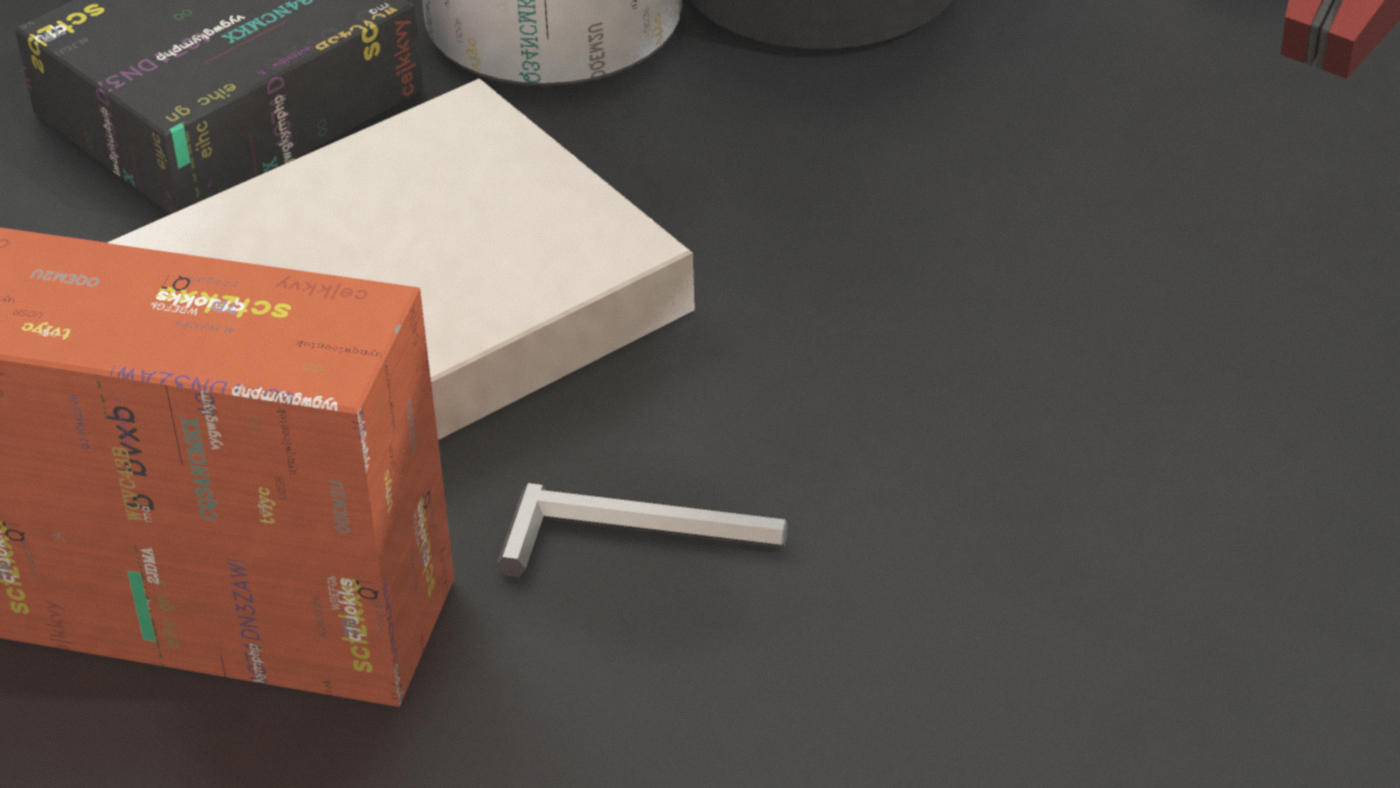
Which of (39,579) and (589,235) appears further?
(589,235)

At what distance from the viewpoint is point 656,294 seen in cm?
68.1

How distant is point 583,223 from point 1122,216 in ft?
0.472

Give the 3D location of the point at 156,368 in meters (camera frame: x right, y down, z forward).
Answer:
(-0.109, -0.005, 0.549)

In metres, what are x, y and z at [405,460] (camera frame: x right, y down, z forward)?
(-0.062, 0.014, 0.574)

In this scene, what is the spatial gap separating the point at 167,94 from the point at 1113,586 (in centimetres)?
28.2

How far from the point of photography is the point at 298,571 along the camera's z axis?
57.4 centimetres

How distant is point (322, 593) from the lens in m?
0.577

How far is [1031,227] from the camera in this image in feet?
2.353

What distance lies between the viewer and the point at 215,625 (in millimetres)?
593

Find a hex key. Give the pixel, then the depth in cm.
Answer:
(629, 519), 63.3 cm

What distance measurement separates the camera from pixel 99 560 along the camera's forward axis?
23.14 inches

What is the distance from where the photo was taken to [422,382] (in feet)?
1.898

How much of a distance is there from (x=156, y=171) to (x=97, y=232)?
23mm

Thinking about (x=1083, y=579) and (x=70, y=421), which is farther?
(x=1083, y=579)

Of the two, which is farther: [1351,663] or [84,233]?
[84,233]

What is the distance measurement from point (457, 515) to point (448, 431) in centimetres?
2.7

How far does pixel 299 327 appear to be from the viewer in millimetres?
557
